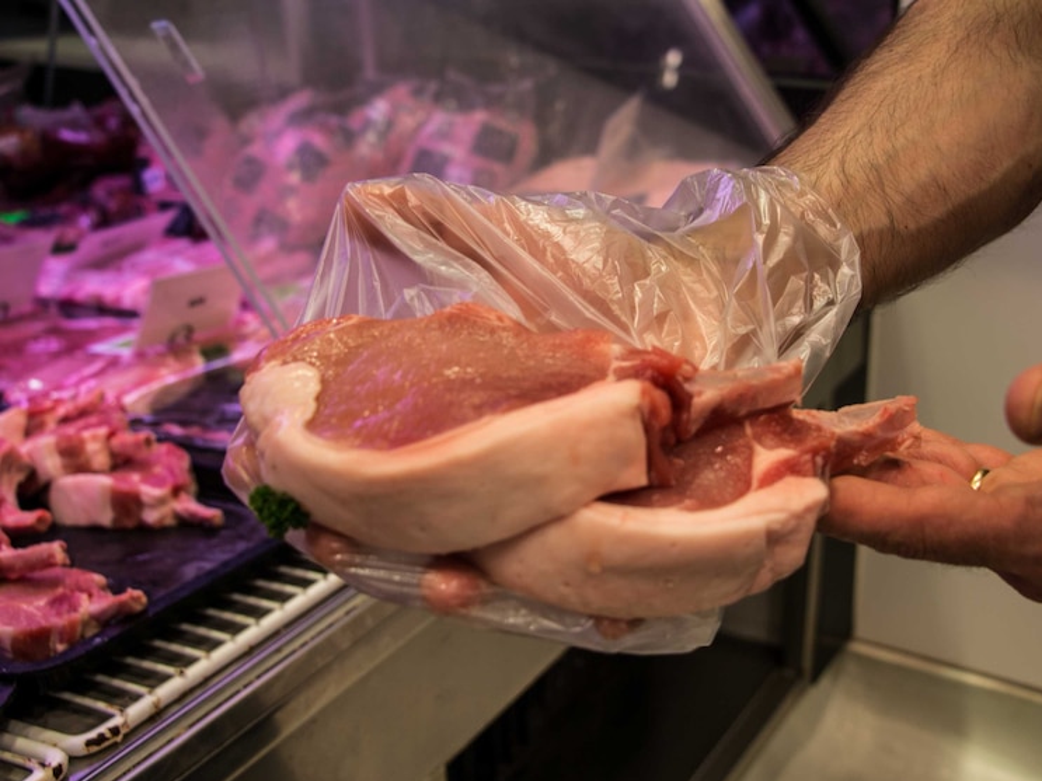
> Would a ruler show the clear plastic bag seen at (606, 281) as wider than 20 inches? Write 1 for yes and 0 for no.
0
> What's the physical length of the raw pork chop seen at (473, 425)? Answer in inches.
8.1
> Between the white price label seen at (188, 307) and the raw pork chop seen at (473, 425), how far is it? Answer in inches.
20.9
